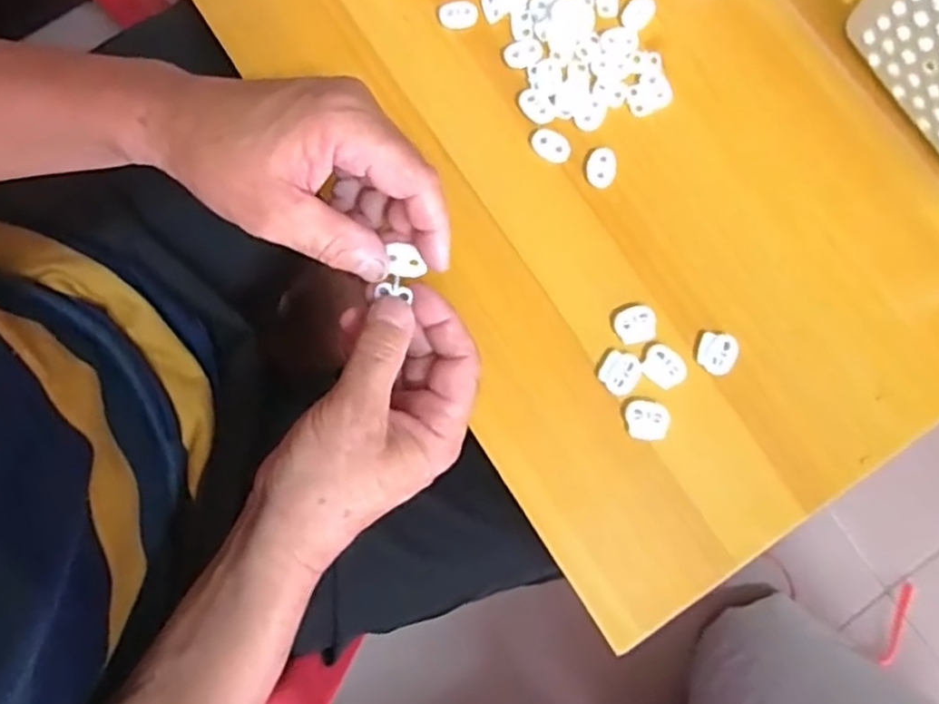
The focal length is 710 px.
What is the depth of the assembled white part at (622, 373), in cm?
37.6
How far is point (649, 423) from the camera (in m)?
0.37
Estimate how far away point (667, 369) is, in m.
0.37
